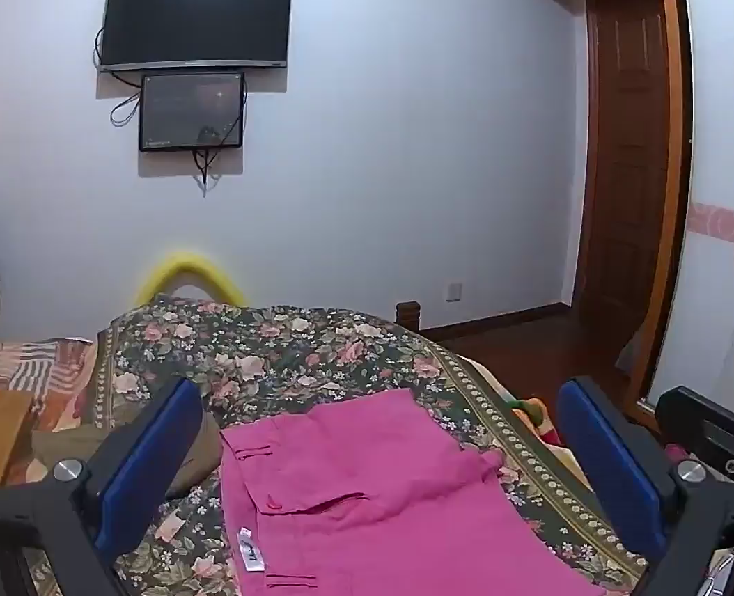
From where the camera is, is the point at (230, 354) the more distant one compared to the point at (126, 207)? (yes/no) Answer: no
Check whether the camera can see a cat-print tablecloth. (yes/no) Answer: no
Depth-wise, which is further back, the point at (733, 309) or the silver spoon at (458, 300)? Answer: I can't answer that: there isn't a silver spoon in the photo.
